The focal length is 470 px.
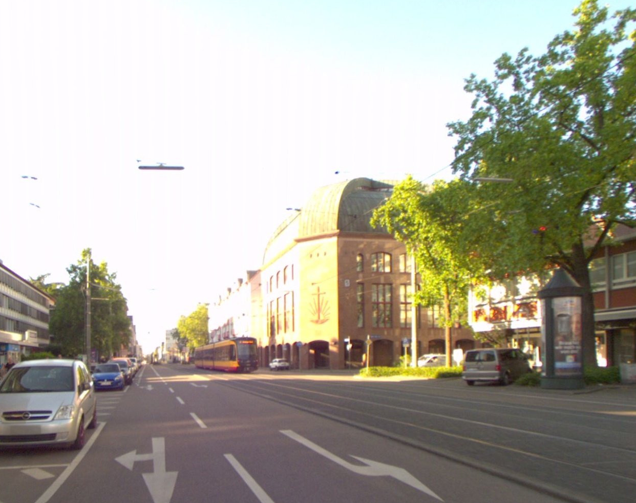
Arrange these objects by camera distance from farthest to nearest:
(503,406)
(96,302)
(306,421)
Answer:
(96,302) → (503,406) → (306,421)

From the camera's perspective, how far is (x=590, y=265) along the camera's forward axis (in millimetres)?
33913

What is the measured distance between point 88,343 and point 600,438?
160 ft

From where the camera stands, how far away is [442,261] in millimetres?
38537

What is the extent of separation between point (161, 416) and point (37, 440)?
6437mm

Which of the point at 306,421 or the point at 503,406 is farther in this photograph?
the point at 503,406

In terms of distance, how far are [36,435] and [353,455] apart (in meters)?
5.20

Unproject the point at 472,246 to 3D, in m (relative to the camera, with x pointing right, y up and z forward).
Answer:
(10.23, -0.03, 37.29)

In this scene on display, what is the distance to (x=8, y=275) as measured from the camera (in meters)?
62.8

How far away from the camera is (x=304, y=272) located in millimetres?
59648

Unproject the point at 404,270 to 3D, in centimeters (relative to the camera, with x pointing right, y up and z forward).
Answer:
(982, -271, 6204)

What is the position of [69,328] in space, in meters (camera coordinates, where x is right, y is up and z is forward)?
(-29.68, -8.47, 50.84)

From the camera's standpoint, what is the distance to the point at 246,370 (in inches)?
1617

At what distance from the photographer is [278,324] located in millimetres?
68895

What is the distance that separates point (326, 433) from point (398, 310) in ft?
170

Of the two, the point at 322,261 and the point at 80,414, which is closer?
the point at 80,414

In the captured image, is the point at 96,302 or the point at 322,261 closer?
the point at 96,302

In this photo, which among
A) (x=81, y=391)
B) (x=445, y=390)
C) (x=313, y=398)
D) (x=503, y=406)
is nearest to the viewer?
(x=81, y=391)

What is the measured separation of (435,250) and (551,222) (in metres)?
11.2

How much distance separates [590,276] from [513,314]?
5.76 meters

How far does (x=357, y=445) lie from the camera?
835 cm

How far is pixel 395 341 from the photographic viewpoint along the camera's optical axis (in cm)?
5943

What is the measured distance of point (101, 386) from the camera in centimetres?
2126
